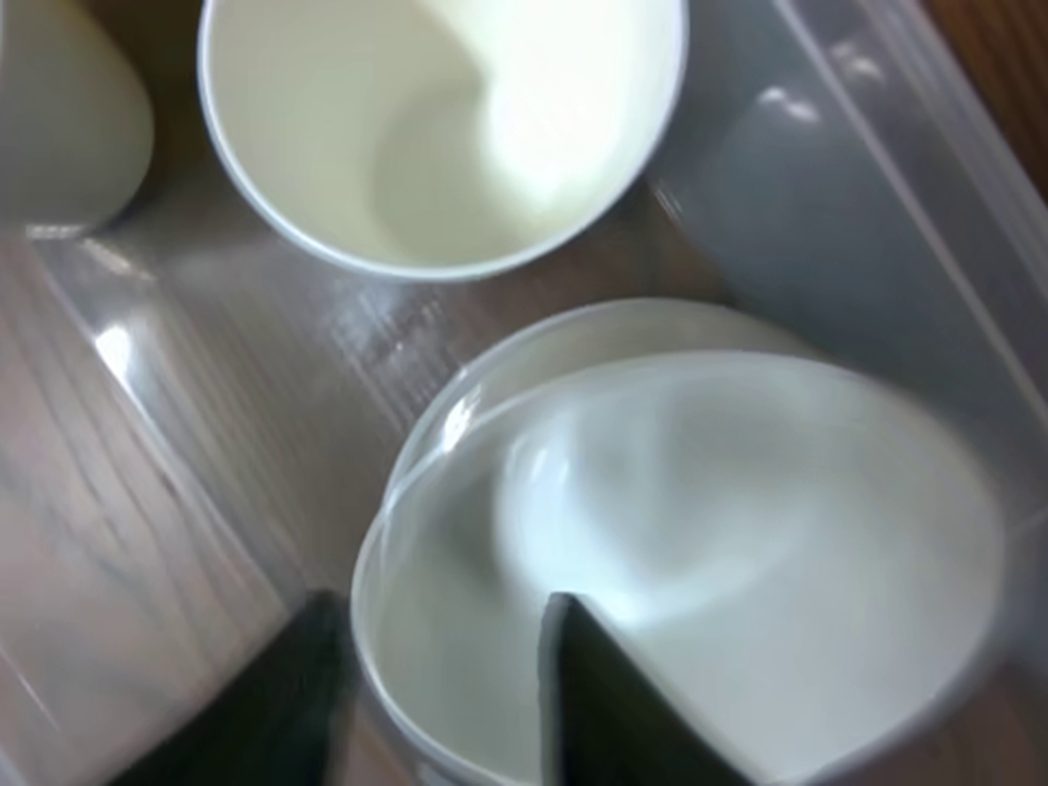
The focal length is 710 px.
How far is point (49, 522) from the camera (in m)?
0.217
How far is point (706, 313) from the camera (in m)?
0.197
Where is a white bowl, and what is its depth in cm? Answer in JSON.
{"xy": [437, 127], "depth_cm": 19.8}
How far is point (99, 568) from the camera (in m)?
0.218
